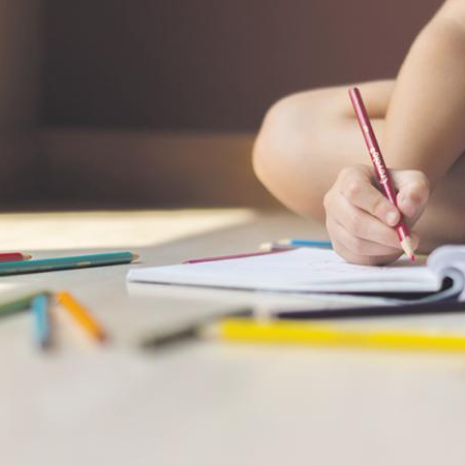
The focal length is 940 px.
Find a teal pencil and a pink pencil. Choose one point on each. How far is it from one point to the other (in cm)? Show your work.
Teal pencil: pixel (57, 265), depth: about 68.2 cm
Pink pencil: pixel (381, 167), depth: about 64.1 cm
Offset across the image: about 23.7 cm
Depth offset = 68.2 - 64.1 = 4.1 cm
Total distance = sqrt(offset across the image^2 + depth offset^2) = sqrt(23.7^2 + 4.1^2) = 24.1 cm
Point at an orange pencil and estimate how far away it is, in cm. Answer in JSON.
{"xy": [82, 316], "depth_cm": 50.5}
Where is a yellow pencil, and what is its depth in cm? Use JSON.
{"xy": [393, 340], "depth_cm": 47.6}
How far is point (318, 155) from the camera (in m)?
0.876
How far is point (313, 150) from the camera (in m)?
0.879
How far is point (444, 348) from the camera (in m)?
0.473
